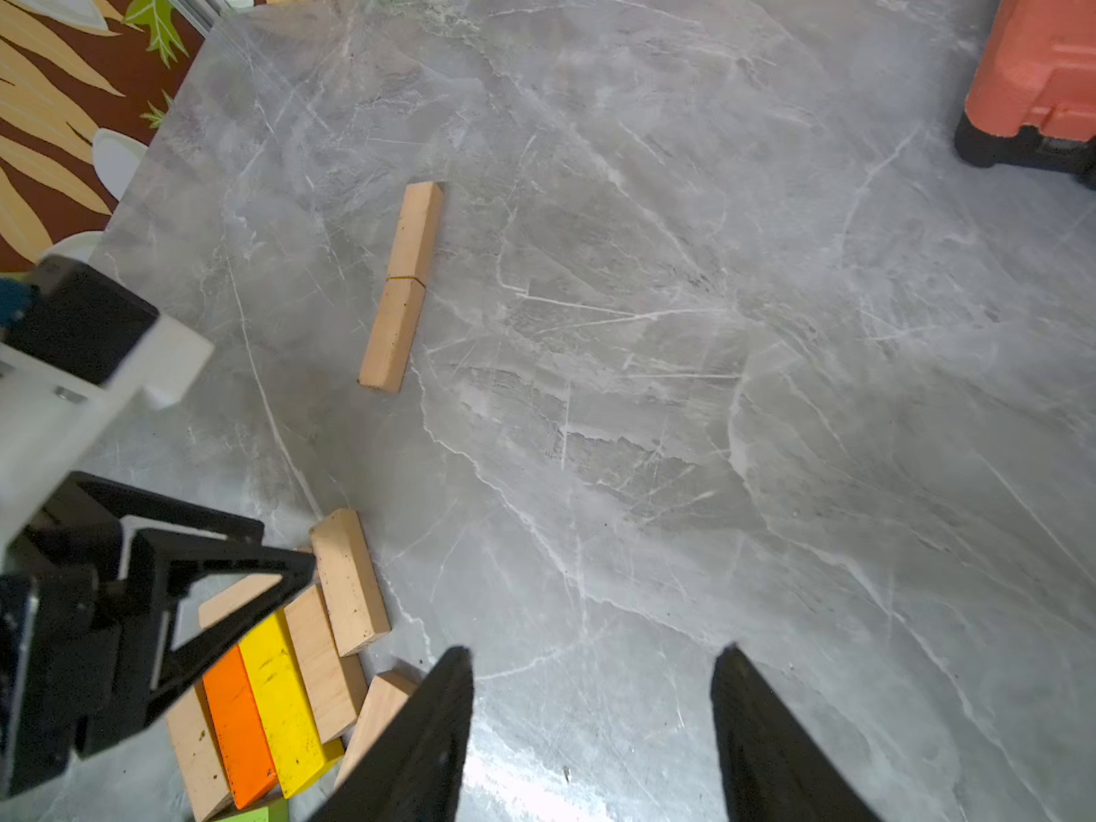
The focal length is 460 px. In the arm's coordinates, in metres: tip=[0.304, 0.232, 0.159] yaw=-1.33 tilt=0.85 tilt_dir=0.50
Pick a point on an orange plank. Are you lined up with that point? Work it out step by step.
Orange plank: pixel (246, 755)
Where the gripper would land if lowered vertically: (672, 624)
Offset right in the picture ≈ -0.237 m
Offset up in the picture ≈ -0.067 m
Picture right, in the arm's axes = (cos(yaw), sin(yaw)) = (cos(-1.33), sin(-1.33)) = (0.238, -0.971)
Picture up, in the arm's axes = (-sin(yaw), cos(yaw)) = (0.971, 0.238)
Move = offset right · picture right + offset up · picture up = -0.237 · (0.238, -0.971) + (-0.067) · (0.971, 0.238) = (-0.121, 0.214) m
Target = tip + move = (0.304, 0.232) + (-0.121, 0.214) = (0.183, 0.446) m
Length of the move = √((-0.121)² + 0.214²) = 0.246 m
Lined up (within 0.02 m)? 0.246 ≥ 0.02, so no
